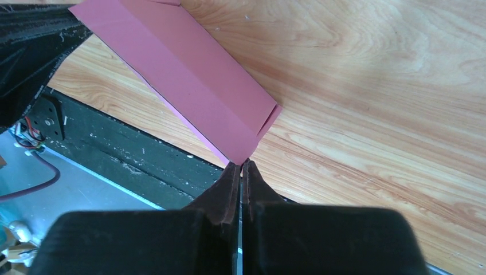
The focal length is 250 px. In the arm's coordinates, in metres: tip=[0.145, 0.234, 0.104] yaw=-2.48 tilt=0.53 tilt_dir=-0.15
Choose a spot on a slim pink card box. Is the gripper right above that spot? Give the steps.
Slim pink card box: pixel (176, 57)
Spot straight below the gripper: (273, 109)
Error right in the picture ≈ -0.040 m
Error up in the picture ≈ 0.058 m
Picture right, in the arm's axes = (cos(yaw), sin(yaw)) = (cos(-2.48), sin(-2.48)) = (-0.789, -0.614)
Picture up, in the arm's axes = (-sin(yaw), cos(yaw)) = (0.614, -0.789)
Move = error right × picture right + error up × picture up = -0.040 × (-0.789, -0.614) + 0.058 × (0.614, -0.789) = (0.067, -0.021) m
Goal = tip + move = (0.145, 0.234) + (0.067, -0.021) = (0.212, 0.213) m
Length of the move = √(0.067² + (-0.021)²) = 0.070 m
Lined up (within 0.02 m)? 0.070 ≥ 0.02, so no
